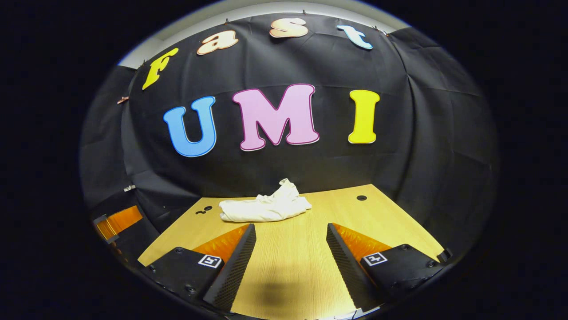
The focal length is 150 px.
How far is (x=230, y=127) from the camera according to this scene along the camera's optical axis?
58.6cm

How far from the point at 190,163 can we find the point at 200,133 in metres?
0.219

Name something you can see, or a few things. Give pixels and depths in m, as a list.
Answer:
- table (386, 222): 0.410 m
- garment (265, 208): 0.635 m

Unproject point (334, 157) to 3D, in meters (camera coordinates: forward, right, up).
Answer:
(0.675, 0.244, 0.034)

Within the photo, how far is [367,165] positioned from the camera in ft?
2.274

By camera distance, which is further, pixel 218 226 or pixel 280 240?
pixel 218 226

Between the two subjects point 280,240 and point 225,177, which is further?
point 225,177

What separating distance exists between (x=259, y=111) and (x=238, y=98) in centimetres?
11.7

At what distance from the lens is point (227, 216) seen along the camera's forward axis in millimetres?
559

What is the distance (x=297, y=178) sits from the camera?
73.1 centimetres

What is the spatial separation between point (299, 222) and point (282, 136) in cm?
42.1

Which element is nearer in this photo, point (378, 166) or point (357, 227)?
point (357, 227)

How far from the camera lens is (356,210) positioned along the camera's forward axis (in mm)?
546

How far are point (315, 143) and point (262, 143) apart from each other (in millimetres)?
242

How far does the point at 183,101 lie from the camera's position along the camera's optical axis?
48.9cm

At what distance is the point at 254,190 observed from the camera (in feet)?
2.540

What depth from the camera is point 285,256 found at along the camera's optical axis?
1.183ft

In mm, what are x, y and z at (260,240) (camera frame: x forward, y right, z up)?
(450, -91, -319)
